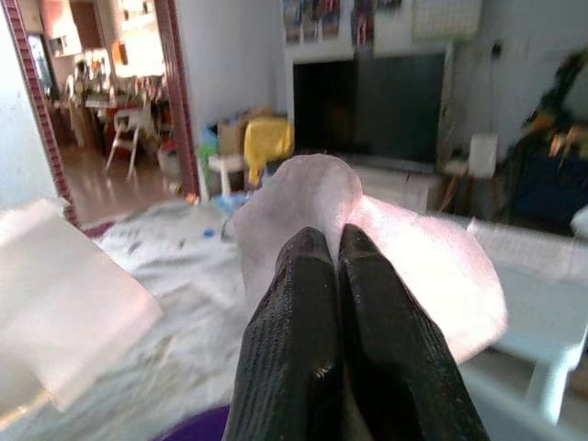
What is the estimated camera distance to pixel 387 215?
0.115 meters

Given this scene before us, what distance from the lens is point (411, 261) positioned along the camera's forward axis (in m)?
0.111

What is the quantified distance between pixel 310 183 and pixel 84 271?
184mm

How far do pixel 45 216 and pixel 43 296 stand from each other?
5.6 centimetres

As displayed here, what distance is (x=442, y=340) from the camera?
6.4 centimetres

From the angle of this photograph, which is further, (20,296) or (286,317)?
(20,296)

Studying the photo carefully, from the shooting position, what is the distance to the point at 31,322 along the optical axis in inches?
8.25

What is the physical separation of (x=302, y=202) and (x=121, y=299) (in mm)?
170

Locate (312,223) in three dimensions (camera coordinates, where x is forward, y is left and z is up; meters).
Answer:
(0.100, -0.005, -0.002)

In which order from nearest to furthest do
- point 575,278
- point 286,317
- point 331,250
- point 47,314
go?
point 286,317 < point 331,250 < point 47,314 < point 575,278

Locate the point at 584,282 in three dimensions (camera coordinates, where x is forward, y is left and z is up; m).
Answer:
(0.854, -0.672, -0.156)

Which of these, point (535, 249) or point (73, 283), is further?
point (535, 249)

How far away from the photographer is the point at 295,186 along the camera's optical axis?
0.117m

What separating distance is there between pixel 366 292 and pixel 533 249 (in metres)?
1.115

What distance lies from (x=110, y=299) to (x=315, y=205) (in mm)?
177

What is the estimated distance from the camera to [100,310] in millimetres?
220

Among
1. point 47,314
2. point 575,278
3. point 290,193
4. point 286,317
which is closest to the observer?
point 286,317

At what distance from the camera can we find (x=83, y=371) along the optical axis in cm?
20.1

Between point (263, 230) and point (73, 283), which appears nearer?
point (263, 230)

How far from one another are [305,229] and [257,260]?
3.8cm

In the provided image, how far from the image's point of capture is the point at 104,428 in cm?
106.6

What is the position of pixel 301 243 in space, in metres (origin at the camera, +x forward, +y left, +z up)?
(0.082, -0.002, -0.006)

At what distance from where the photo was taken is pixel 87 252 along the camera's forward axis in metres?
0.240
